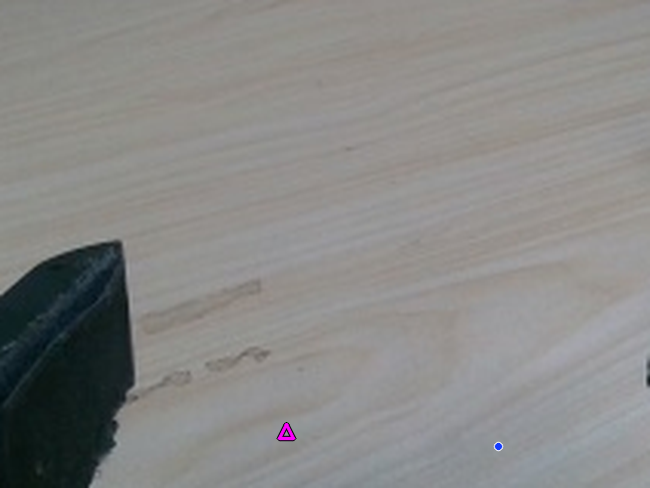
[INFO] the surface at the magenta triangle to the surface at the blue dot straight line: 2.3 inches
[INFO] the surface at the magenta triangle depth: 7.3 inches
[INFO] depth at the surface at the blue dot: 7.1 inches
